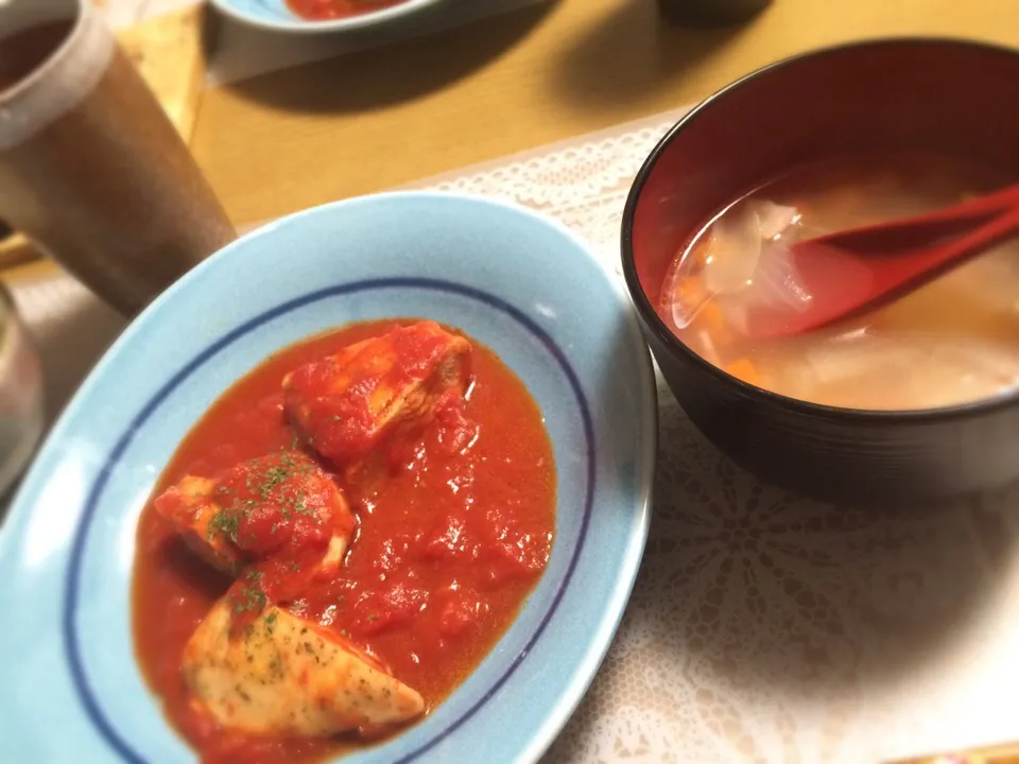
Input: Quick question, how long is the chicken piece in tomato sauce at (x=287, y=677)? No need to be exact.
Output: roughly 70 mm
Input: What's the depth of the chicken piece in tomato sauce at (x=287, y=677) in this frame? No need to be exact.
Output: roughly 372 mm
